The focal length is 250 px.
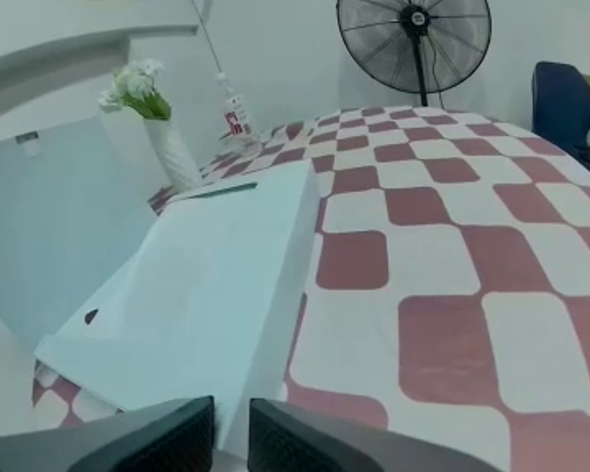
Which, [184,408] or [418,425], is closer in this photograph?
[184,408]

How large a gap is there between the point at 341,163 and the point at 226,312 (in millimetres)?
361

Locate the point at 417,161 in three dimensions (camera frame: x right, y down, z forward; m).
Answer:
(0.184, -0.113, 0.372)

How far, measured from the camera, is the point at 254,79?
1.618 metres

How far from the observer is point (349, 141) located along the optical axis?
1.698ft

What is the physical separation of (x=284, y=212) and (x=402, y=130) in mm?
421

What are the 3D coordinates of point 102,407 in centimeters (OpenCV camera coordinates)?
(-17.0, 15.4, 14.7)

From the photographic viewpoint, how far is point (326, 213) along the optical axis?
0.312 m

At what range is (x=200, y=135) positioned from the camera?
144.5 centimetres

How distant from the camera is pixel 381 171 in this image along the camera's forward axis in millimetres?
372

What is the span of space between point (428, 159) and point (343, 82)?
1.451 meters

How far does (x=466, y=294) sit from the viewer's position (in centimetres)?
17.5

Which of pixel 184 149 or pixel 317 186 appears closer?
pixel 317 186

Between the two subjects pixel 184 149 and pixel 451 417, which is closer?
pixel 451 417

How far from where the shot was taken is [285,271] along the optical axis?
0.542 ft

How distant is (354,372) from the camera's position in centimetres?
14.8

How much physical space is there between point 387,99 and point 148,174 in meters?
1.490
